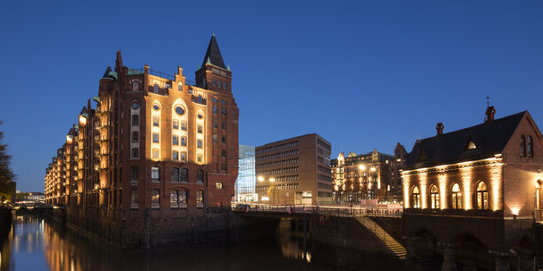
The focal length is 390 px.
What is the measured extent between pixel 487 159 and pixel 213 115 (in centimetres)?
5531

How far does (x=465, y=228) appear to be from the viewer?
117 feet

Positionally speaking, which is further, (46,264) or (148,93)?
(148,93)

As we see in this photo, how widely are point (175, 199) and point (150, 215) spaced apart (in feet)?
18.4

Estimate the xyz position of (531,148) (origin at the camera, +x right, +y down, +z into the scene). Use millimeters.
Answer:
(23863, 1148, 35518)

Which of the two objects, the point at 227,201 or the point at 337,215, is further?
the point at 227,201

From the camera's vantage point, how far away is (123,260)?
194 feet

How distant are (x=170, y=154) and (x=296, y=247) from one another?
28440mm

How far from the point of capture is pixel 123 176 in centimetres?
6907

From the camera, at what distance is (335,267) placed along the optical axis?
157 ft

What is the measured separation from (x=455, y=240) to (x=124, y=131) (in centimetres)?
5558

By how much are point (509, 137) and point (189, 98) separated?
55870 mm

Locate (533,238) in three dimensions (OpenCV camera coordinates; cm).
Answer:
(2225, 873, 3287)

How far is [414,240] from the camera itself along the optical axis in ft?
138

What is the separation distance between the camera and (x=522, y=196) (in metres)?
33.7

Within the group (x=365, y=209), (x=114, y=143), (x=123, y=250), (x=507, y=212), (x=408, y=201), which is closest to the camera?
(x=507, y=212)

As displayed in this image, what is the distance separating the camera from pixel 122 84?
7192 centimetres

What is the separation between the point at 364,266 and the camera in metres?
44.3

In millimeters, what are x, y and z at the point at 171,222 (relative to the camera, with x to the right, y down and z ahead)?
(-17585, 15219, 68707)

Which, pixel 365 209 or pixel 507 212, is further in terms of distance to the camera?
pixel 365 209

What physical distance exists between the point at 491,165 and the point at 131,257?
172ft

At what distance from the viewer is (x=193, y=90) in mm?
76831

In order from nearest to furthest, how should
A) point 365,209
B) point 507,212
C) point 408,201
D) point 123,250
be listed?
point 507,212, point 408,201, point 365,209, point 123,250
